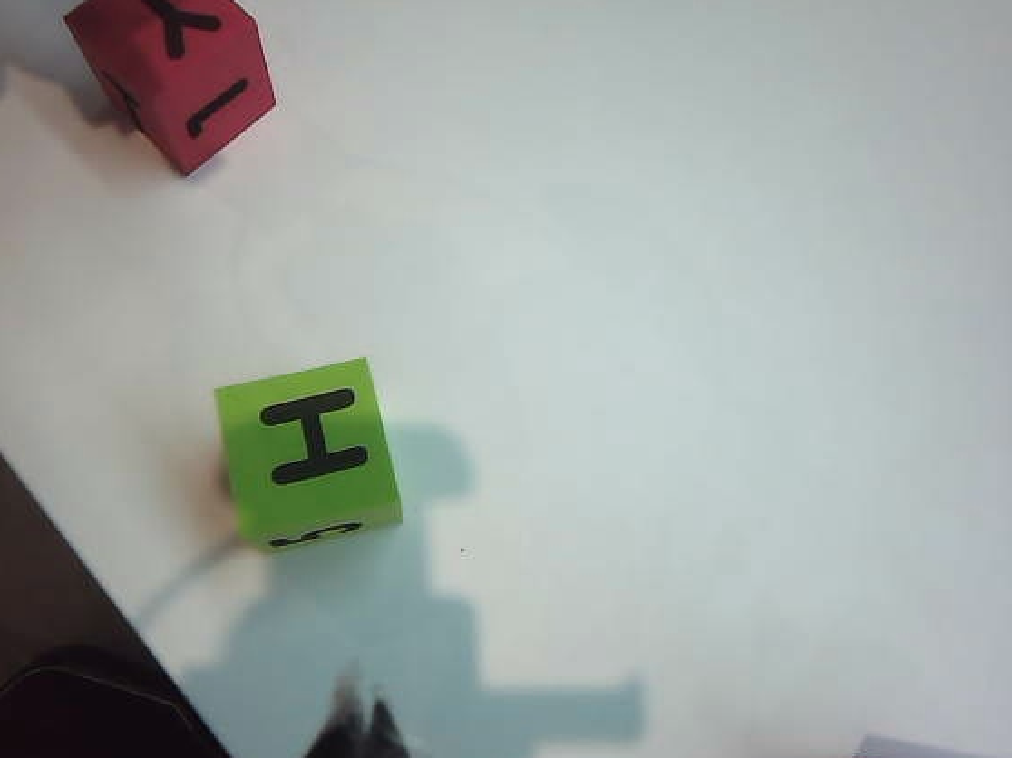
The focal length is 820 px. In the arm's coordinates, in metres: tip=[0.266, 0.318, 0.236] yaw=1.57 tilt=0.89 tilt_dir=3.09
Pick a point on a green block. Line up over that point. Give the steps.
Green block: pixel (309, 463)
Going straight down, the gripper lands at: (384, 697)
Gap right in the picture ≈ -0.027 m
Gap up in the picture ≈ 0.070 m
Picture right, in the arm's axes = (cos(yaw), sin(yaw)) = (cos(1.57), sin(1.57)) = (0.001, 1.000)
Picture up, in the arm's axes = (-sin(yaw), cos(yaw)) = (-1.000, 0.001)
Move = gap right × picture right + gap up × picture up = -0.027 × (0.001, 1.000) + 0.070 × (-1.000, 0.001) = (-0.070, -0.027) m
Target = tip + move = (0.266, 0.318) + (-0.070, -0.027) = (0.196, 0.291) m
Length of the move = √((-0.070)² + (-0.027)²) = 0.075 m
Already lined up (within 0.02 m)? 0.075 ≥ 0.02, so no
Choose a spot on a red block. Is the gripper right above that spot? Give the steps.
Red block: pixel (171, 48)
Going straight down, the gripper lands at: (384, 697)
Gap right in the picture ≈ -0.086 m
Gap up in the picture ≈ 0.221 m
Picture right, in the arm's axes = (cos(yaw), sin(yaw)) = (cos(1.57), sin(1.57)) = (0.001, 1.000)
Picture up, in the arm's axes = (-sin(yaw), cos(yaw)) = (-1.000, 0.001)
Move = gap right × picture right + gap up × picture up = -0.086 × (0.001, 1.000) + 0.221 × (-1.000, 0.001) = (-0.221, -0.086) m
Target = tip + move = (0.266, 0.318) + (-0.221, -0.086) = (0.045, 0.232) m
Length of the move = √((-0.221)² + (-0.086)²) = 0.237 m
Lined up (within 0.02 m)? 0.237 ≥ 0.02, so no
